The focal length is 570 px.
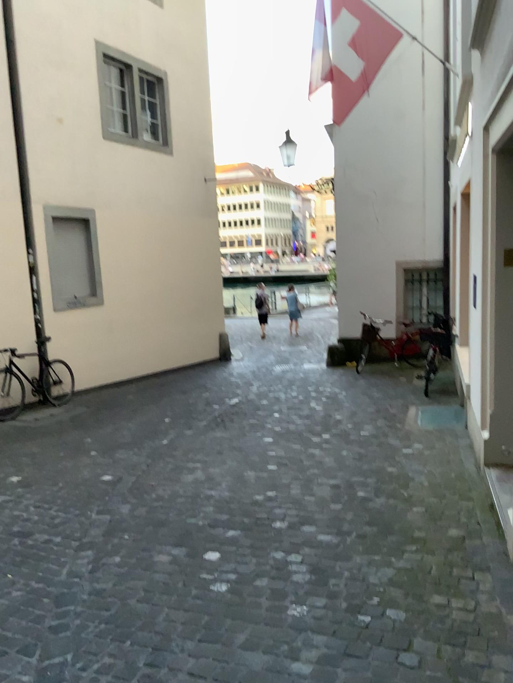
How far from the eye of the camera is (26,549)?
131 inches

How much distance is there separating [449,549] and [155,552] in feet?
5.18

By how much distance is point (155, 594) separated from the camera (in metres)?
2.69

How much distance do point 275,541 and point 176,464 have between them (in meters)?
1.76

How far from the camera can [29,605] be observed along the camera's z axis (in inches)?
106

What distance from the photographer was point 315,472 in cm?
436

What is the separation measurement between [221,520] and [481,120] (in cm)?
319

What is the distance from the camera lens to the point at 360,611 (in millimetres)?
2418

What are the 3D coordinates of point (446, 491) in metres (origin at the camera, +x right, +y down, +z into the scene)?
(1.28, 1.06, 3.81)

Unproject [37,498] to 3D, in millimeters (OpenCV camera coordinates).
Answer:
(-1586, 1202, 4129)

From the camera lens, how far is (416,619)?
2.34 meters

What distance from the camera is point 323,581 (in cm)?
269

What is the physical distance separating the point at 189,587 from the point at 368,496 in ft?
5.00

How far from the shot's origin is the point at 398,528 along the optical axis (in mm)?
3268

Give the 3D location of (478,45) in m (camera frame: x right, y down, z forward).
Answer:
(1.43, -1.85, 3.63)

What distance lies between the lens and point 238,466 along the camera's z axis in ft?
15.1
